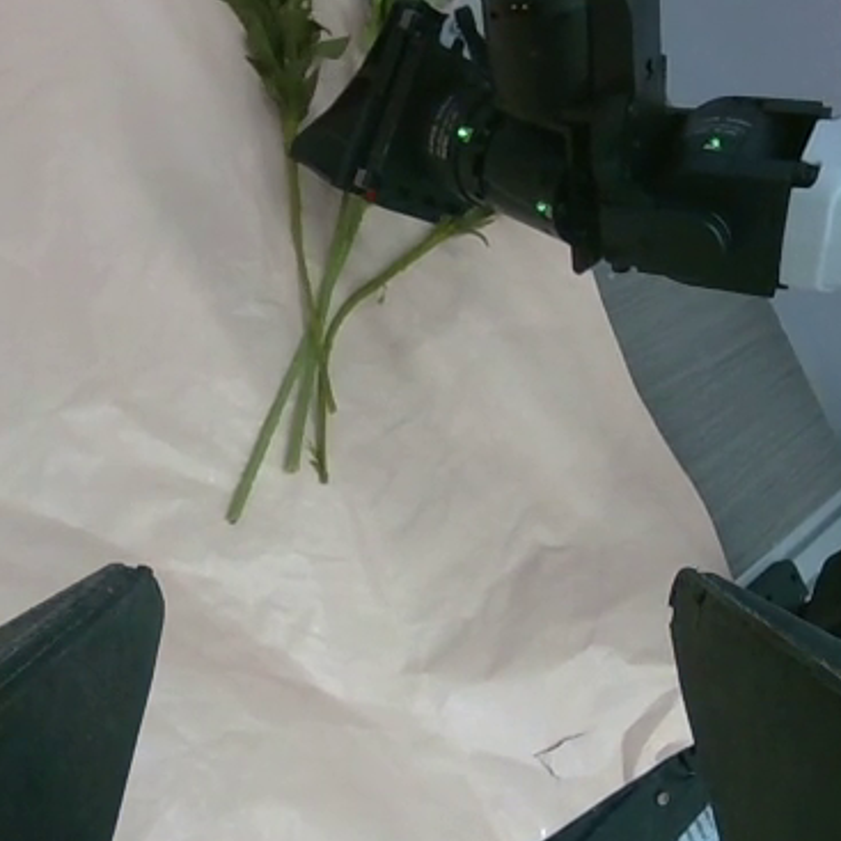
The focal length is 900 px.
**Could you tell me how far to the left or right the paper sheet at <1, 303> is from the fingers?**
left: 20.1 centimetres

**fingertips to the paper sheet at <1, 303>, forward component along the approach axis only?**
25.4 centimetres

